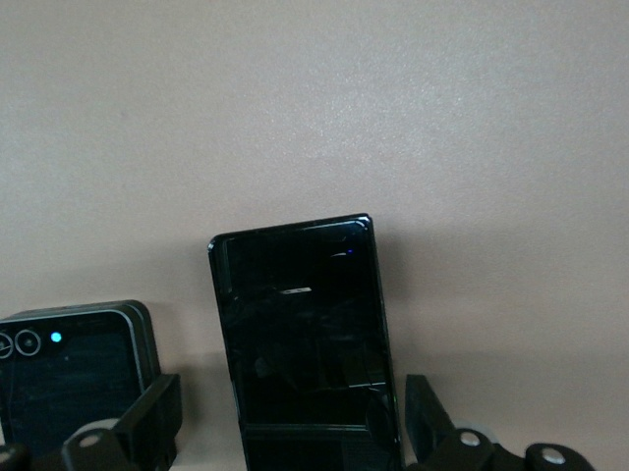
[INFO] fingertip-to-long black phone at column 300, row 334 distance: 1.0 inches
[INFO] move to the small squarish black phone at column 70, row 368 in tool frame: left 4.0 inches / up 0.1 inches / forward 0.2 inches
